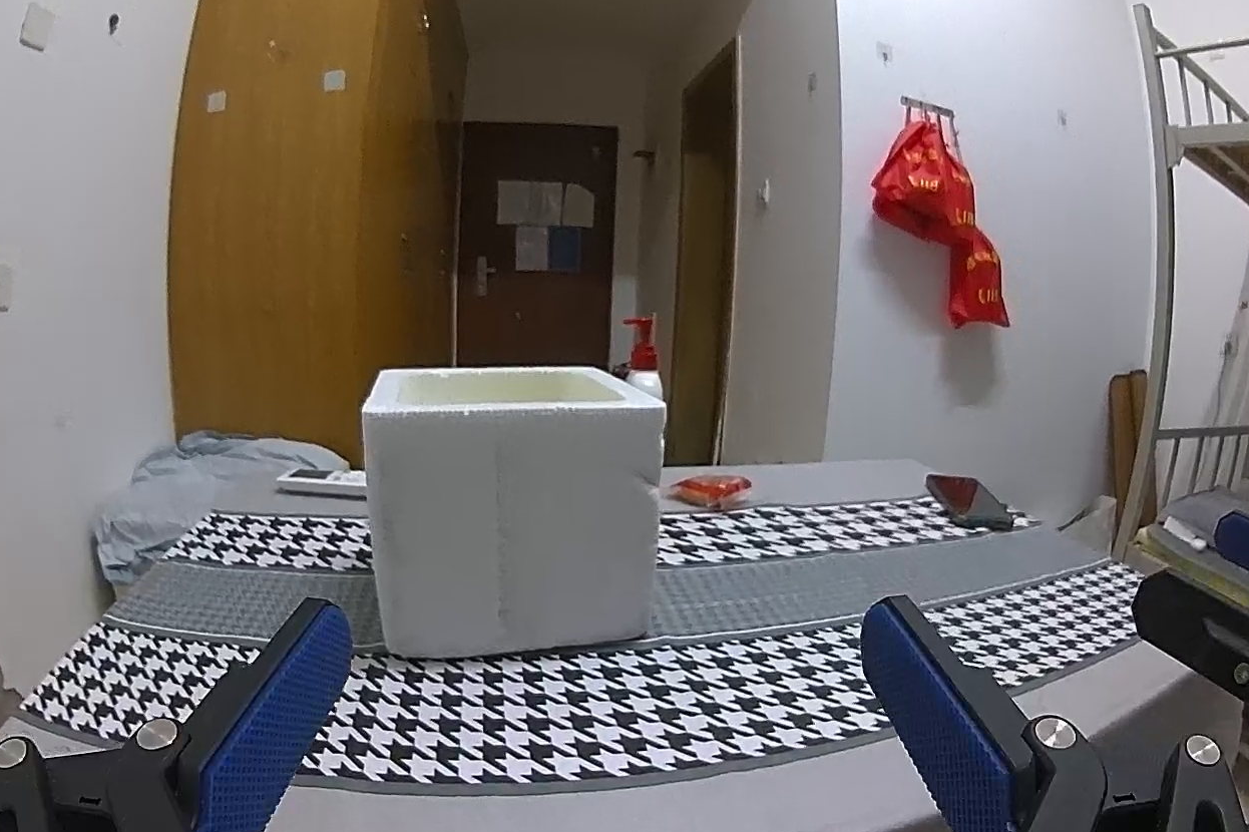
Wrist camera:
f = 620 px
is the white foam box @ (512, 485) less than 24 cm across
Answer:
Yes
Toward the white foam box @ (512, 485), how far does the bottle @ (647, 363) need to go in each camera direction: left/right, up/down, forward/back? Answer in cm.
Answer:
9.5 cm to the left, 9.4 cm down, 26.5 cm back
